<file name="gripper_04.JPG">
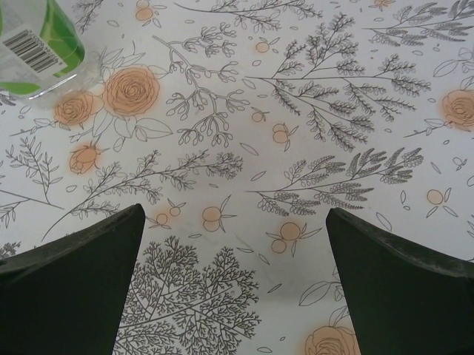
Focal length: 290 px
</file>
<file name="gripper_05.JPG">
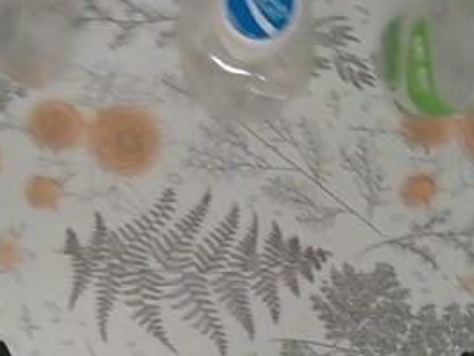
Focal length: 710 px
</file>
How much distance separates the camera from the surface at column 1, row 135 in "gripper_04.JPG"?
around 0.196m
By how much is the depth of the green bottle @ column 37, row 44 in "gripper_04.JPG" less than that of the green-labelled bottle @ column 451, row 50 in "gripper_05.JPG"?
0.159m
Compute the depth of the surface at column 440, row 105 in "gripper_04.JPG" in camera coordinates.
around 0.189m
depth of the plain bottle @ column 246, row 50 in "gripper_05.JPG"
around 0.260m
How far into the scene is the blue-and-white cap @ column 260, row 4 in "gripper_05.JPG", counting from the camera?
around 0.255m
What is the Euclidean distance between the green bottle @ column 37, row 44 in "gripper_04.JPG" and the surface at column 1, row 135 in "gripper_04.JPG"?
around 0.081m
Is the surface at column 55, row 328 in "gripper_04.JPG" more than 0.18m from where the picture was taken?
nope
